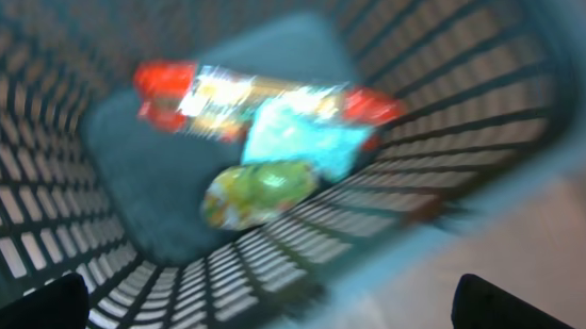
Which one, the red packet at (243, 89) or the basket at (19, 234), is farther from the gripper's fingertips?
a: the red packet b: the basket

a

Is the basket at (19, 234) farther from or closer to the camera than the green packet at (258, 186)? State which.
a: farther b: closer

b

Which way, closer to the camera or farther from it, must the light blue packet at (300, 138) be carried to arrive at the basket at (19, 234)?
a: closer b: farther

a

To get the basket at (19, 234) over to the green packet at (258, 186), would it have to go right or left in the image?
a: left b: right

b

